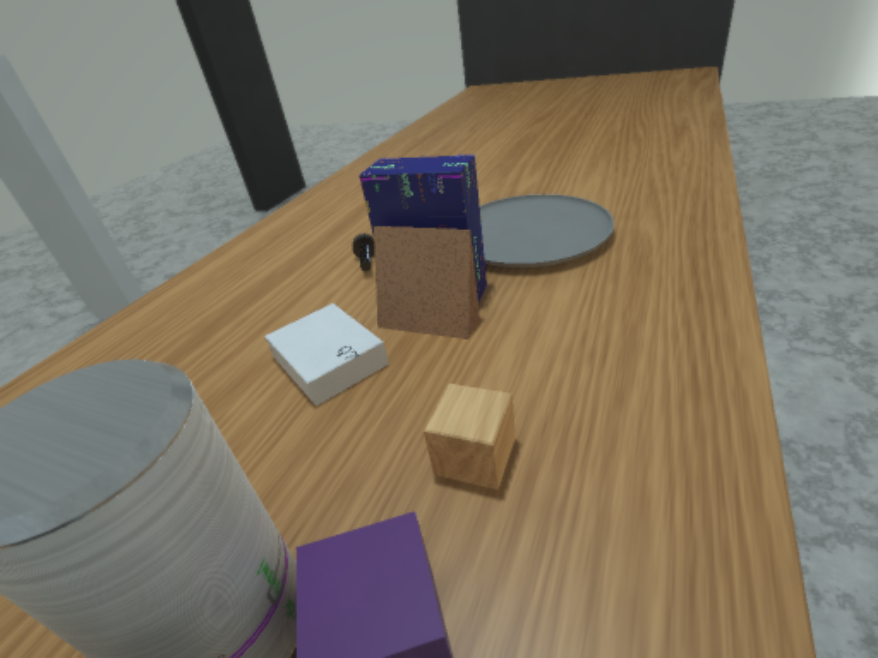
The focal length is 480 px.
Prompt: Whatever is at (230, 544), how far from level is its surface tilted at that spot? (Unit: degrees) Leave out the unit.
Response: 90

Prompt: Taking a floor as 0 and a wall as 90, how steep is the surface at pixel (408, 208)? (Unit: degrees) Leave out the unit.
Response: 90

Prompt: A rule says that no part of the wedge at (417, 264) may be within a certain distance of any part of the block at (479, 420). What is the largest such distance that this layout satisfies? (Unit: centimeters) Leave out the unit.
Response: 8.2

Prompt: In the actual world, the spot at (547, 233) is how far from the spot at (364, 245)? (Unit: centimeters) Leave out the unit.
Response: 17.3

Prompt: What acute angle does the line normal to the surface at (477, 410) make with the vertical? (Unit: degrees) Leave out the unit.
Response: 0

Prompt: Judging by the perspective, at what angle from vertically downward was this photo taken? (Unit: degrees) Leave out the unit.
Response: 55

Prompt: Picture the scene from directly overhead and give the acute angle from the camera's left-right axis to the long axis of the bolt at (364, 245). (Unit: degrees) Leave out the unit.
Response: 81

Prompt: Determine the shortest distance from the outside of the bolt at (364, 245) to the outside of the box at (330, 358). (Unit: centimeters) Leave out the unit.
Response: 7.0

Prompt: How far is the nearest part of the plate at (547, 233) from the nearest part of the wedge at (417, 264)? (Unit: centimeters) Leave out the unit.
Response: 6.4

